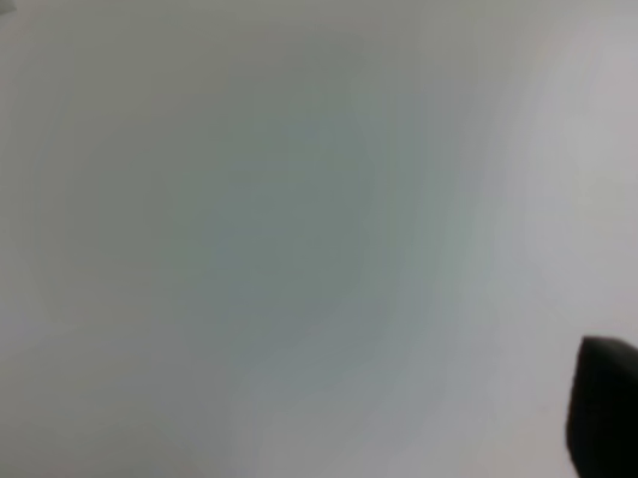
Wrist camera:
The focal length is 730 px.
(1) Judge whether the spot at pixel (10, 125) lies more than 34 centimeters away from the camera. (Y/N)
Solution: Y
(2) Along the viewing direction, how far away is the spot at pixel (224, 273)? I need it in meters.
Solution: 0.406 meters from the camera.
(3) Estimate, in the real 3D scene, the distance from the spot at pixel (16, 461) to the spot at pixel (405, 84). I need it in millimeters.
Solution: They're about 318 millimeters apart.
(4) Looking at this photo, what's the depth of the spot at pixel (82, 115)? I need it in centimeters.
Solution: I'd say 46.6 centimeters.
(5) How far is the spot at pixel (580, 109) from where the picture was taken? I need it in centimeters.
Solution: 47.6 centimeters.
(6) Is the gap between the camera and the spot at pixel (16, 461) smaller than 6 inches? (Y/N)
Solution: N
